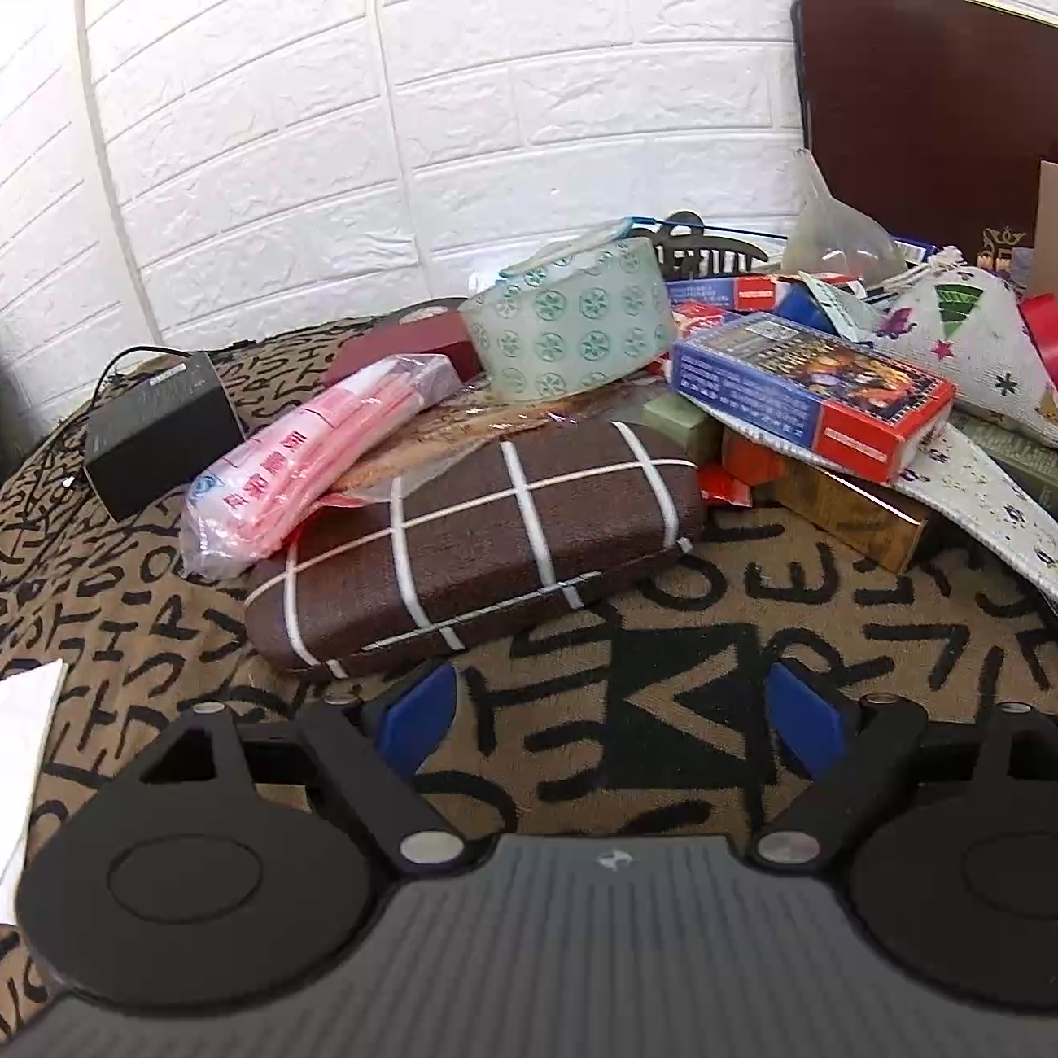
distance the brown striped case at [556, 519] and the cardboard box at [872, 519]
Use millimeters.
Answer:
89 millimeters
Determine the physical width of the brown striped case. Use millimeters.
Answer:
47 millimeters
Where along the depth axis is the brown striped case, counting from the camera? Use millimeters.
Answer:
152 millimeters
What's the distance to the patterned cloth at [615, 718] from the camera position? Use millimeters.
Answer:
138 millimeters
